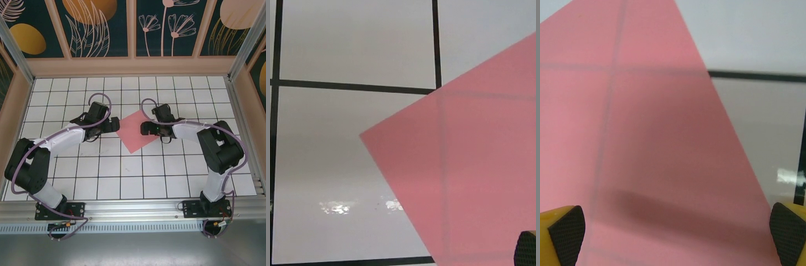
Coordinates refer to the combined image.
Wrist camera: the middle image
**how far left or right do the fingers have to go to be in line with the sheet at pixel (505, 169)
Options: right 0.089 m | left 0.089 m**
right 0.089 m

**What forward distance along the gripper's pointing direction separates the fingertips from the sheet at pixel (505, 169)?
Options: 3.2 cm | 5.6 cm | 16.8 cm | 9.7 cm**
9.7 cm

